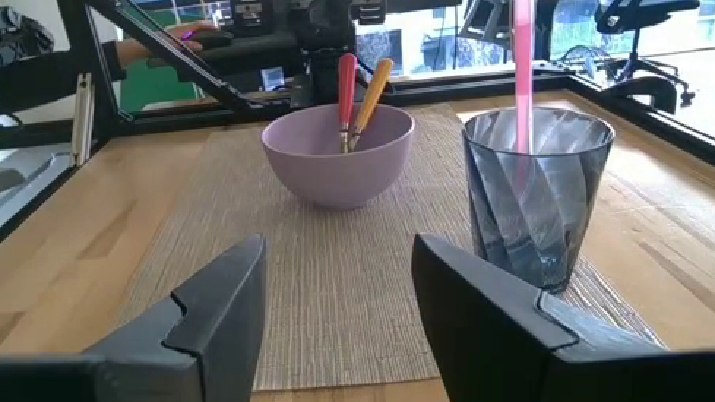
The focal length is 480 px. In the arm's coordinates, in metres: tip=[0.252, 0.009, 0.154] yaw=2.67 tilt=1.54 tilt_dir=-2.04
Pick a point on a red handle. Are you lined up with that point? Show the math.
Red handle: at (345, 92)
Going straight down, the gripper lands: below the picture
Offset right in the picture ~ 0.035 m
Offset up in the picture ~ 0.420 m
Picture right, in the arm's axes = (cos(yaw), sin(yaw)) = (cos(2.67), sin(2.67)) = (-0.891, 0.454)
Picture up, in the arm's axes = (-sin(yaw), cos(yaw)) = (-0.454, -0.891)
Move = offset right * picture right + offset up * picture up = 0.035 * (-0.891, 0.454) + 0.420 * (-0.454, -0.891) = (-0.222, -0.358) m
New position = tip + move = (0.252, 0.009) + (-0.222, -0.358) = (0.030, -0.349) m
Distance to move = sqrt((-0.222)**2 + (-0.358)**2) = 0.421 m
Lined up (within 0.02 m)? 0.421 >= 0.02, so no
